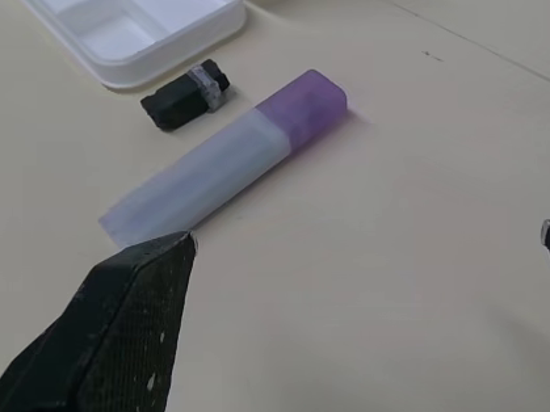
[request] In the real world, how wide is the purple-capped marker, in millimetres? Answer in JSON.
[reply] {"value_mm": 27}
[request] Tell me the actual length of the purple-capped marker. I need it in millimetres. Answer in JSON.
[reply] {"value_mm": 116}
